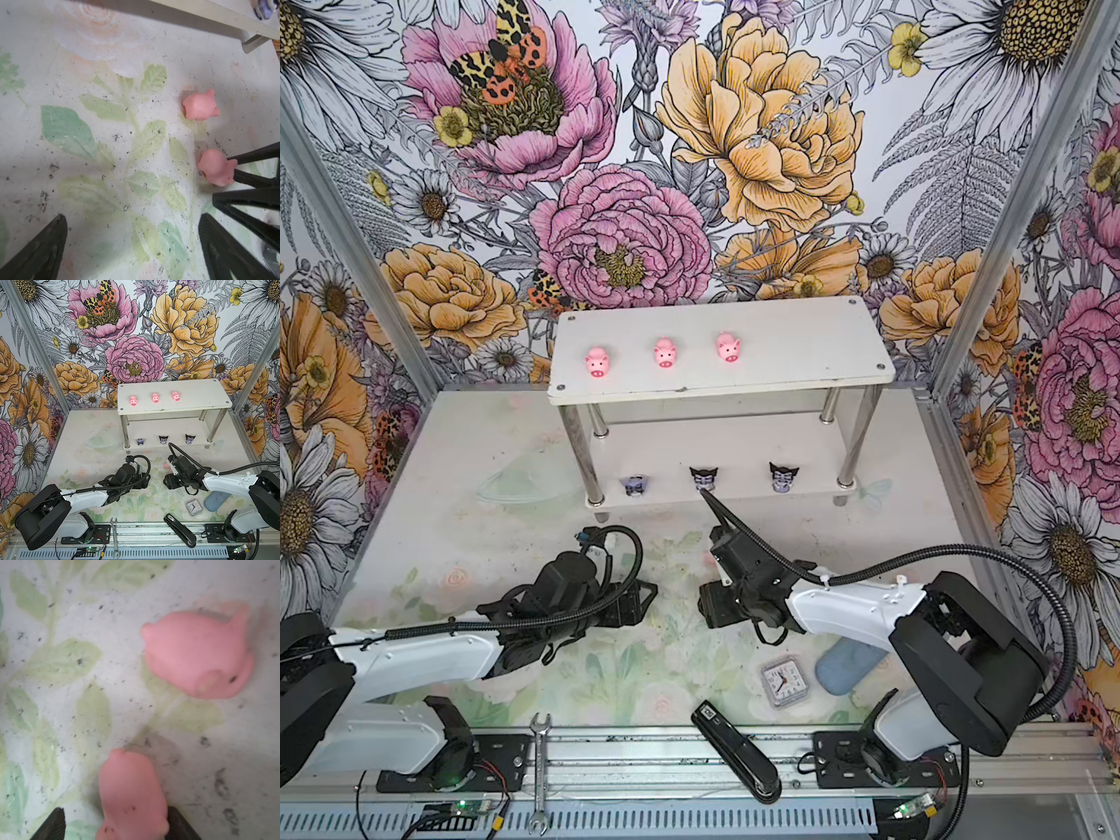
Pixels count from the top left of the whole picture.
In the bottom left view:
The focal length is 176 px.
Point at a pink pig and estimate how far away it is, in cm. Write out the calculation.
Position in the image: (130, 803)
Edges: (100, 798), (166, 801)
Size in pixels = √((166 − 100)² + (801 − 798)²) = 66 px
Actual size ≈ 3.3 cm
Depth = focal length × actual size / size in pixels = 176 × 3.3 / 66 = 8.8 cm
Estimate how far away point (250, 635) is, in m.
0.087
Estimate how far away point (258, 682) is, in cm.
8.6
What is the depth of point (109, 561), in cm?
10.8
